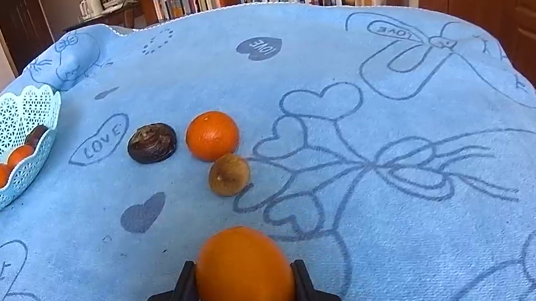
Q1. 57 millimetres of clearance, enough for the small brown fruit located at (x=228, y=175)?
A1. yes

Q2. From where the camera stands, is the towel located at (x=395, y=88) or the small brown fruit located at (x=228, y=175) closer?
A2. the small brown fruit

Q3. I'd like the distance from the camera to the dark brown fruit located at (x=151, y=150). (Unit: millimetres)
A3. approx. 232 millimetres

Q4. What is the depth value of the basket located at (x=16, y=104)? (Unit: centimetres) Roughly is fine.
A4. approx. 31 centimetres

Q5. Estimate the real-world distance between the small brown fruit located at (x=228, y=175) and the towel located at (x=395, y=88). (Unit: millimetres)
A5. approx. 185 millimetres

